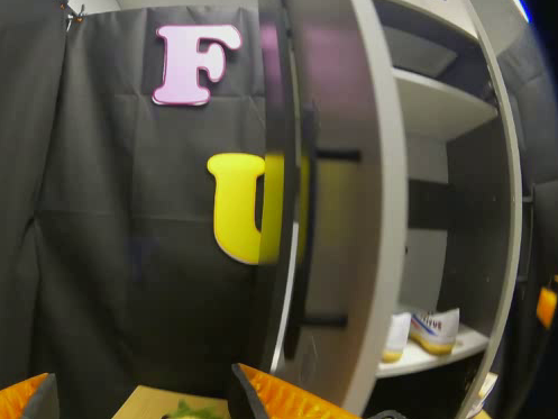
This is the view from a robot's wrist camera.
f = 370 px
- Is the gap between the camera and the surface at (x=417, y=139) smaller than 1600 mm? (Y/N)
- Y
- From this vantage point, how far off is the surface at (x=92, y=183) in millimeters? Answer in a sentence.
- The surface at (x=92, y=183) sits about 1055 mm away.
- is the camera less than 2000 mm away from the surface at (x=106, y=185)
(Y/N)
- Y
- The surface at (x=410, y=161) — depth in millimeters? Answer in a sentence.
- The surface at (x=410, y=161) sits about 808 mm away.
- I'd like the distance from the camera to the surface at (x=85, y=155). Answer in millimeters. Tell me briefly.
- 1050 mm from the camera.
